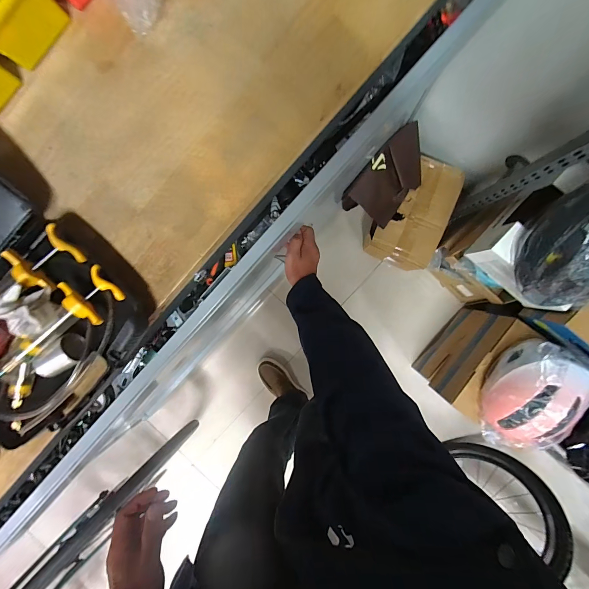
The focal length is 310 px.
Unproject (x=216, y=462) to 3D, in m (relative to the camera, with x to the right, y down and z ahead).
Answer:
(-0.317, 0.685, 1.267)

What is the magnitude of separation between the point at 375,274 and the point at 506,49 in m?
0.73

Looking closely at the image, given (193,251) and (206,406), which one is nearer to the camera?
(193,251)

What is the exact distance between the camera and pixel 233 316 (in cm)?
109.0

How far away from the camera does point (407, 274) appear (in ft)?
4.00

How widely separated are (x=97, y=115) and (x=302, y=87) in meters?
0.28

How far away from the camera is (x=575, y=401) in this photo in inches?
28.56

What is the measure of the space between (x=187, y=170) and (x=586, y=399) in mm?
975

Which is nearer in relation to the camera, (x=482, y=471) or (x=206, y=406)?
(x=482, y=471)

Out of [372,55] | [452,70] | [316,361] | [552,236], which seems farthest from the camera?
[452,70]

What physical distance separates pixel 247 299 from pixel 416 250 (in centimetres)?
61.4

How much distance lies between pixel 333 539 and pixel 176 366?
92.6 centimetres

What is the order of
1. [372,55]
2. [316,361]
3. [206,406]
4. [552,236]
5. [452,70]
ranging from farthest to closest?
[206,406]
[452,70]
[552,236]
[316,361]
[372,55]

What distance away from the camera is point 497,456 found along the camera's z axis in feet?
3.40

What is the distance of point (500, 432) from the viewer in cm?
83.6

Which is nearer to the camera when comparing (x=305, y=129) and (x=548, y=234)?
(x=305, y=129)

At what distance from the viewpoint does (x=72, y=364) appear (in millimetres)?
388

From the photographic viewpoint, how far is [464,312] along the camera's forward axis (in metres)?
1.16

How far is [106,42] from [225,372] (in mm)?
1110

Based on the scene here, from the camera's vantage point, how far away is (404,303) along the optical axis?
1236 mm

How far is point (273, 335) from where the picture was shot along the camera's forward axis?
51.29 inches

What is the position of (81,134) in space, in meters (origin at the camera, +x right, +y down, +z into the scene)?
(-0.288, -0.215, 0.416)

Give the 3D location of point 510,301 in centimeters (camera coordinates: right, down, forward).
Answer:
(64.8, 2.1, 93.7)
